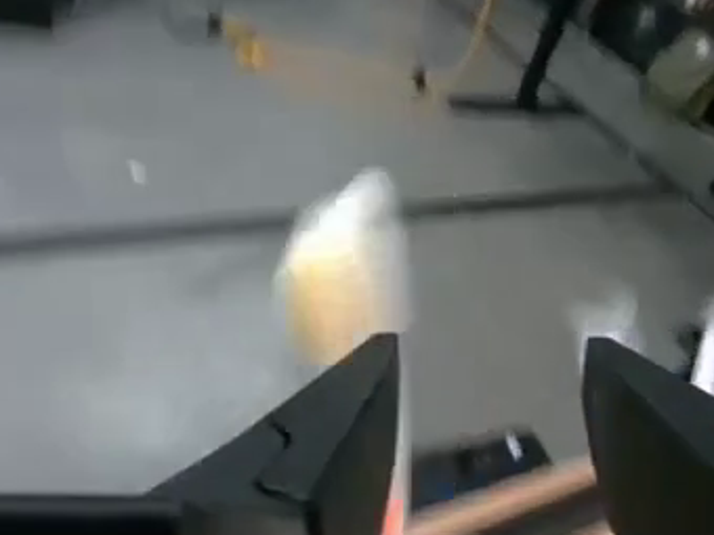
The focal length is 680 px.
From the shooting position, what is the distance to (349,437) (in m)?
0.071

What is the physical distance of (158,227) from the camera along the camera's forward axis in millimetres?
1776

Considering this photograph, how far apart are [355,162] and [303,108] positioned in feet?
1.130

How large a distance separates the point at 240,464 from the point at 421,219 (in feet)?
6.777

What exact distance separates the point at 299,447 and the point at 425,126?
8.536 ft

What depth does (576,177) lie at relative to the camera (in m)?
2.609

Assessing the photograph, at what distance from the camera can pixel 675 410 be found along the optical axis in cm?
7.5

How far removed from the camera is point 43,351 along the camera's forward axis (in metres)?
1.414

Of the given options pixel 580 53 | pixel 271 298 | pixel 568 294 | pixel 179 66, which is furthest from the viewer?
pixel 580 53

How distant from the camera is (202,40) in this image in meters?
2.660

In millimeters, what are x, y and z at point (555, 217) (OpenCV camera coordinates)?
(697, -176, 2320)

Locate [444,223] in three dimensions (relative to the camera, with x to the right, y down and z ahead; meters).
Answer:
(0.279, -0.140, 2.127)

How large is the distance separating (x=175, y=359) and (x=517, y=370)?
0.818 m

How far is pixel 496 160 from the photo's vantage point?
2.546 m

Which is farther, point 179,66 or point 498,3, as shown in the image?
point 498,3

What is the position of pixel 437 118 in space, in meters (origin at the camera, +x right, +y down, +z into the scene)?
(0.329, -0.597, 2.688)

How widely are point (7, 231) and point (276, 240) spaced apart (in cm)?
62.5

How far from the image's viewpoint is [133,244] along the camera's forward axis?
5.613ft

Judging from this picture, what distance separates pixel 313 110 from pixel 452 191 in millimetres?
596

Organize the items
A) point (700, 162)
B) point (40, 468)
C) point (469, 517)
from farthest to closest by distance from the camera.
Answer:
point (700, 162)
point (40, 468)
point (469, 517)

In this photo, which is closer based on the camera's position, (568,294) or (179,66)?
(568,294)

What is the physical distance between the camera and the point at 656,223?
2.483 meters

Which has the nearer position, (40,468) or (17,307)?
(40,468)
